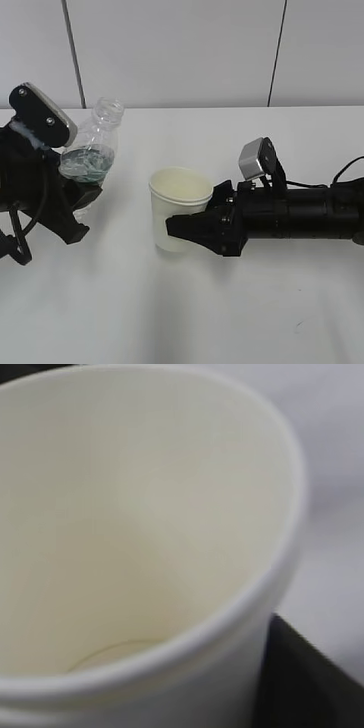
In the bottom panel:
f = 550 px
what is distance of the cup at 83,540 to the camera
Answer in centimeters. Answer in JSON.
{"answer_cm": 13.6}
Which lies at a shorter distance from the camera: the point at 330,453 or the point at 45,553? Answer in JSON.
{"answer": "point at 45,553"}
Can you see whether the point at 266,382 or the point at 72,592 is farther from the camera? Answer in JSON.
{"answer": "point at 266,382"}
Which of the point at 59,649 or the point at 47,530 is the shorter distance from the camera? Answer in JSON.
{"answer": "point at 47,530"}
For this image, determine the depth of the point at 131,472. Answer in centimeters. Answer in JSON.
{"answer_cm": 12.3}
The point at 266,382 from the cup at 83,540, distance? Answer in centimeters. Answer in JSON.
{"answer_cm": 29.7}
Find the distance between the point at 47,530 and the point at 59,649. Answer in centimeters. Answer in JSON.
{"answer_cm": 3.9}
